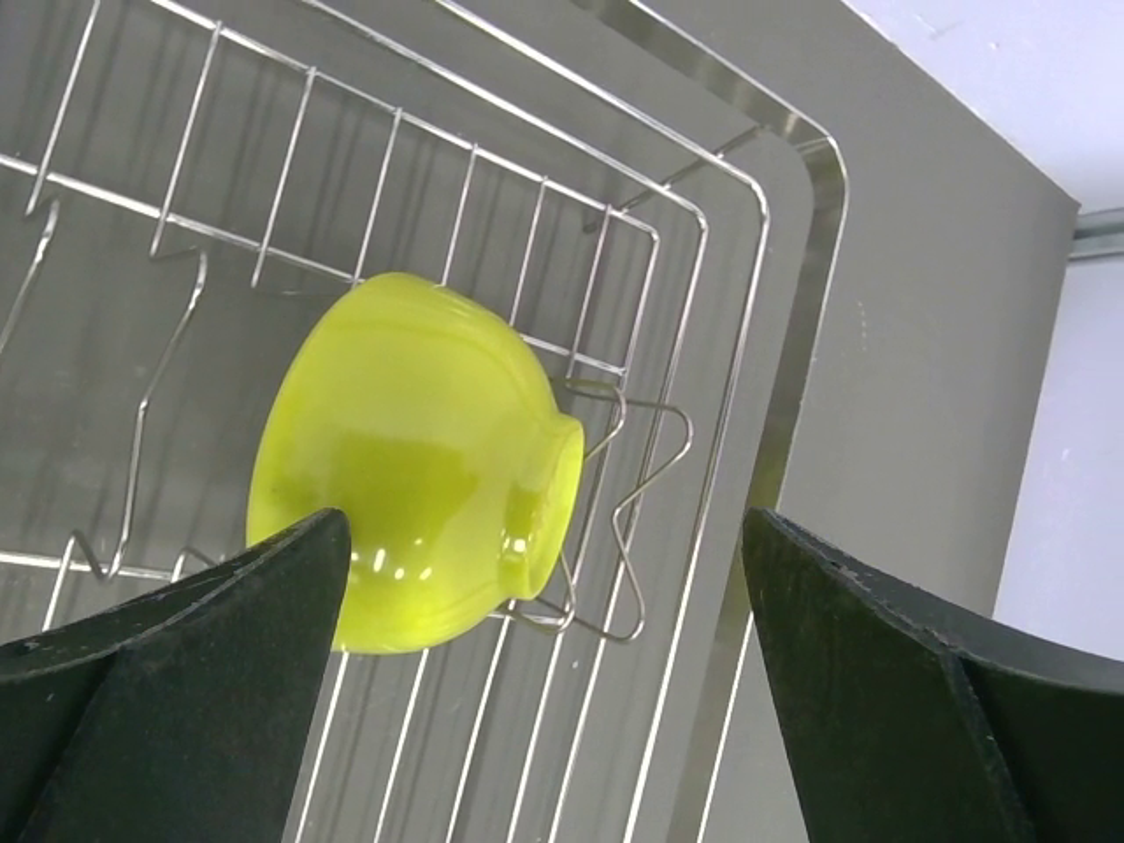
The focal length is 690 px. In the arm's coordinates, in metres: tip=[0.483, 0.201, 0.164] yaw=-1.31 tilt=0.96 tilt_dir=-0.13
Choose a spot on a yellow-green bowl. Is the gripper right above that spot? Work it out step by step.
Yellow-green bowl: pixel (415, 422)
Going straight down, the gripper lands at: (490, 504)
Gap right in the picture ≈ -0.019 m
Gap up in the picture ≈ 0.021 m
Picture right, in the arm's axes = (cos(yaw), sin(yaw)) = (cos(-1.31), sin(-1.31)) = (0.258, -0.966)
Picture up, in the arm's axes = (-sin(yaw), cos(yaw)) = (0.966, 0.258)
Move = gap right × picture right + gap up × picture up = -0.019 × (0.258, -0.966) + 0.021 × (0.966, 0.258) = (0.015, 0.024) m
Target = tip + move = (0.483, 0.201) + (0.015, 0.024) = (0.498, 0.225) m
Distance to move = √(0.015² + 0.024²) = 0.028 m
Lined up (within 0.02 m)? 0.028 ≥ 0.02, so no
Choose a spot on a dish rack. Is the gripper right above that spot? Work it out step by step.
Dish rack: pixel (216, 165)
Going straight down, the gripper lands at: (490, 504)
Gap right in the picture ≈ -0.058 m
Gap up in the picture ≈ 0.106 m
Picture right, in the arm's axes = (cos(yaw), sin(yaw)) = (cos(-1.31), sin(-1.31)) = (0.258, -0.966)
Picture up, in the arm's axes = (-sin(yaw), cos(yaw)) = (0.966, 0.258)
Move = gap right × picture right + gap up × picture up = -0.058 × (0.258, -0.966) + 0.106 × (0.966, 0.258) = (0.087, 0.083) m
Target = tip + move = (0.483, 0.201) + (0.087, 0.083) = (0.570, 0.284) m
Distance to move = √(0.087² + 0.083²) = 0.120 m
Lined up (within 0.02 m)? 0.120 ≥ 0.02, so no
